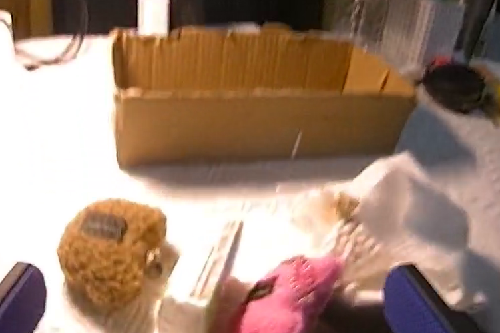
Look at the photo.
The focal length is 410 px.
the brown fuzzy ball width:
5.1 cm
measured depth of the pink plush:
17.9 cm
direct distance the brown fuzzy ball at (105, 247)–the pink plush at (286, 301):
9.8 cm
